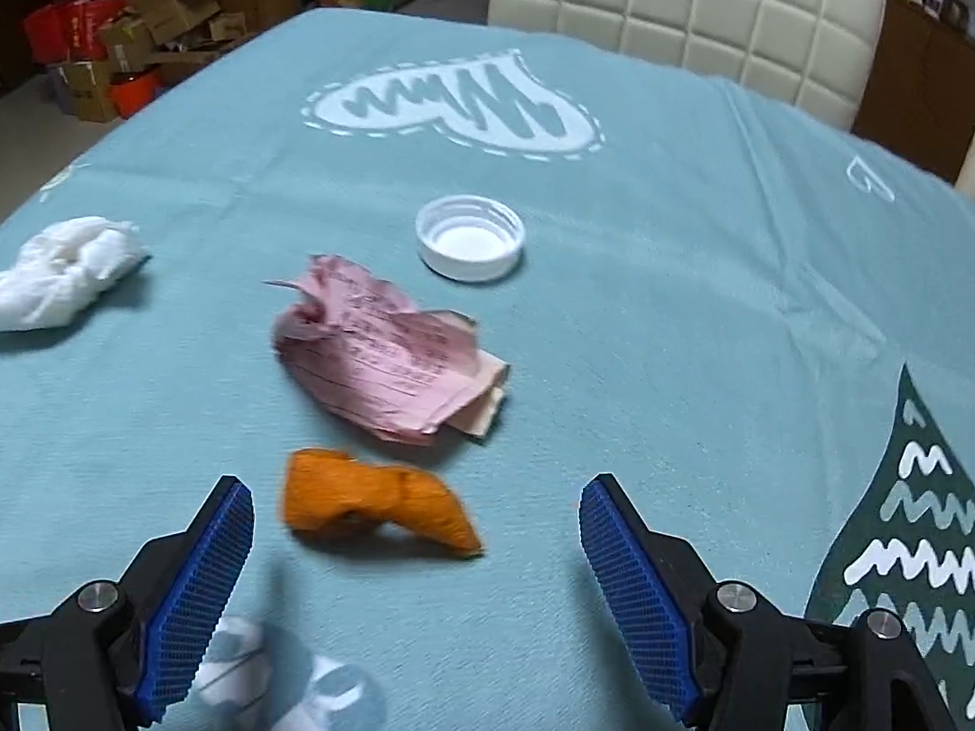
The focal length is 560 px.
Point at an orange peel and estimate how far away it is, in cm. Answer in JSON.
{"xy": [376, 503], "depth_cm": 11.8}
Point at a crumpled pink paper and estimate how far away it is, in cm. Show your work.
Position in the image: (389, 359)
Edges: (346, 419), (406, 296)
Span in the image = sqrt((406 - 346)^2 + (419 - 296)^2) = 137 px
Physical span: about 4.0 cm
Depth = focal length * physical span / span in the image = 560 * 4.0 / 137 = 16.4 cm
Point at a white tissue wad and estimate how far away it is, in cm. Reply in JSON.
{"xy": [55, 276], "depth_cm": 17.4}
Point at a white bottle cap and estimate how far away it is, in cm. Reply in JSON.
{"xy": [470, 236], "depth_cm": 20.6}
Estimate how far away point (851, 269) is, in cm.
21.2
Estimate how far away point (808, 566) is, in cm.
12.6
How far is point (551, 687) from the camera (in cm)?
11.3
